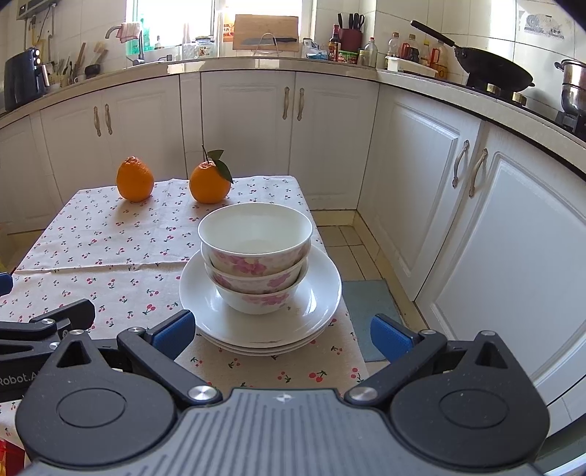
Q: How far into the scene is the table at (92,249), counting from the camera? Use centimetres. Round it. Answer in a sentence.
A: The camera is separated from the table at (92,249) by 38 cm.
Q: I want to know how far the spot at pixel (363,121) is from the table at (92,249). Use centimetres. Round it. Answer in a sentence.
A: Measured point to point, the spot at pixel (363,121) and the table at (92,249) are 113 cm apart.
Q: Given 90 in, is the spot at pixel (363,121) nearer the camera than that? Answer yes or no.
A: yes
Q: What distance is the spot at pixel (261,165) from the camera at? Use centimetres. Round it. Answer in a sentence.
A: Measured from the camera, the spot at pixel (261,165) is 117 cm away.
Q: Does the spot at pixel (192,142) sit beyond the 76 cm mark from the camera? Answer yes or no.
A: yes
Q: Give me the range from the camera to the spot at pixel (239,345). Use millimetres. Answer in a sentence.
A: Relative to the camera, the spot at pixel (239,345) sits at a depth of 235 mm.
